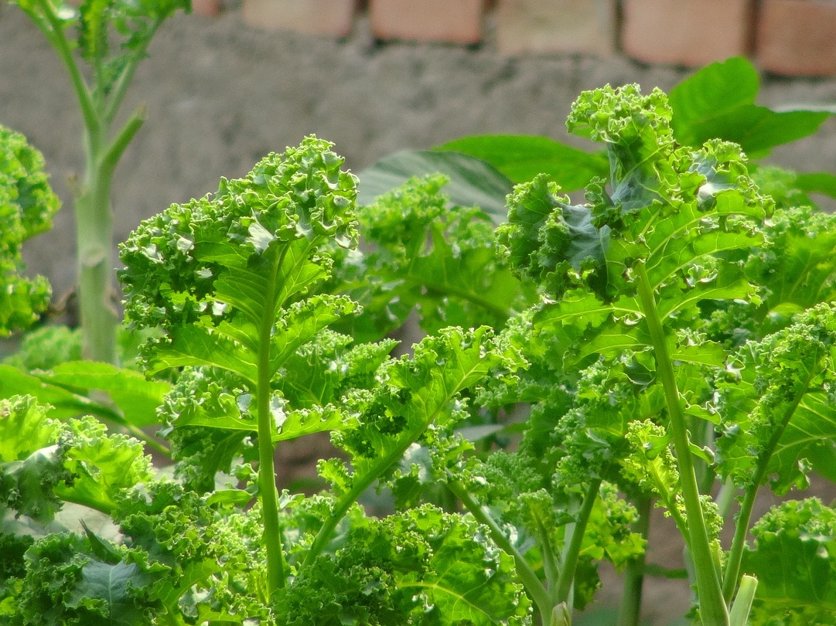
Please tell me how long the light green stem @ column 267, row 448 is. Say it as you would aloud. twenty-one centimetres
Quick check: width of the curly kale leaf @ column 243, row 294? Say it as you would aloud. sixteen centimetres
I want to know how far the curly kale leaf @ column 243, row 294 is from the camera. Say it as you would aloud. eighty-nine centimetres
